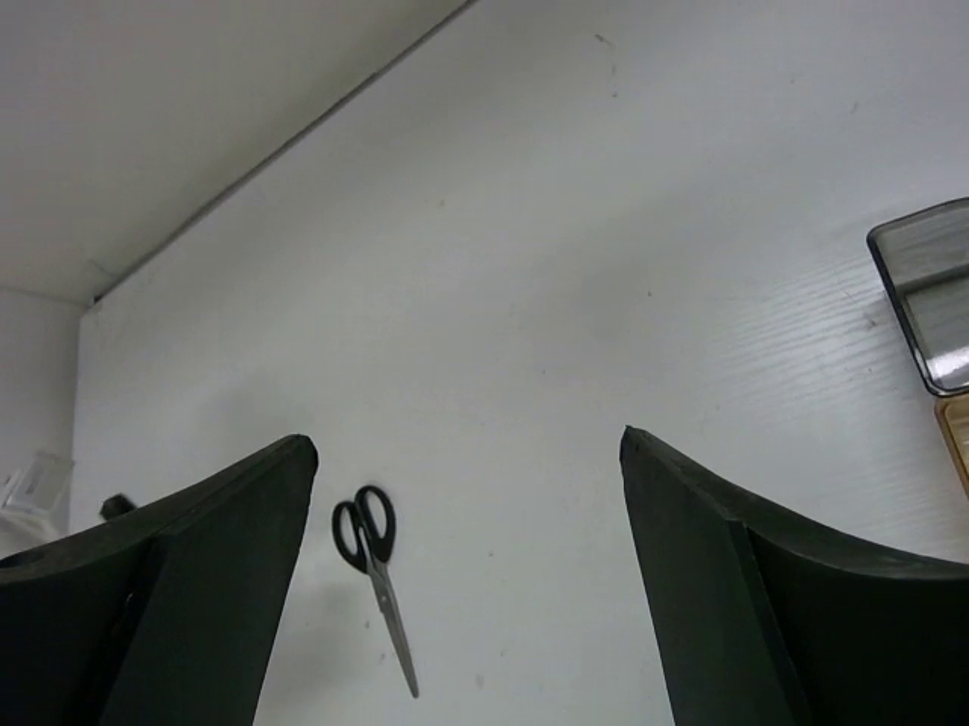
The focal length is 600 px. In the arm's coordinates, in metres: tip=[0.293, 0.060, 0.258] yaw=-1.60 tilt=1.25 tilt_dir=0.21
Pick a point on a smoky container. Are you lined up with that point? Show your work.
Smoky container: at (927, 288)
Where the gripper would land if it went straight down: (721, 500)
Offset right in the picture ≈ 0.109 m
Offset up in the picture ≈ 0.075 m
Picture right, in the arm's axes = (cos(yaw), sin(yaw)) = (cos(-1.60), sin(-1.60)) = (-0.029, -1.000)
Picture up, in the arm's axes = (-sin(yaw), cos(yaw)) = (1.000, -0.029)
Move = offset right * picture right + offset up * picture up = 0.109 * (-0.029, -1.000) + 0.075 * (1.000, -0.029) = (0.072, -0.111) m
New position = tip + move = (0.293, 0.060) + (0.072, -0.111) = (0.365, -0.051) m
Length of the move = sqrt(0.072^2 + (-0.111)^2) = 0.132 m
Lined up (within 0.02 m)? 0.132 >= 0.02, so no
